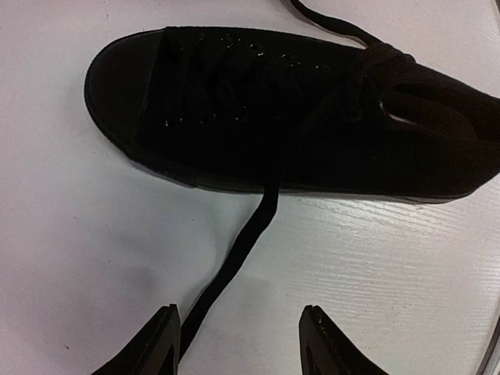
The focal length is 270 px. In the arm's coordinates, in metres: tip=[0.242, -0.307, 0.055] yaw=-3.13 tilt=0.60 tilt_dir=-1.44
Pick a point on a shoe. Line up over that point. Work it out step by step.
Shoe: pixel (221, 108)
Where the gripper would land: (252, 286)
Offset right in the picture ≈ -0.010 m
Offset up in the picture ≈ 0.087 m
Picture right, in the arm's axes = (cos(yaw), sin(yaw)) = (cos(-3.13), sin(-3.13)) = (-1.000, -0.012)
Picture up, in the arm's axes = (-sin(yaw), cos(yaw)) = (0.012, -1.000)
Move = offset right × picture right + offset up × picture up = -0.010 × (-1.000, -0.012) + 0.087 × (0.012, -1.000) = (0.011, -0.087) m
Goal = tip + move = (0.242, -0.307) + (0.011, -0.087) = (0.253, -0.394) m
Length of the move = √(0.011² + (-0.087)²) = 0.088 m
Lined up already (within 0.02 m)? 0.088 ≥ 0.02, so no
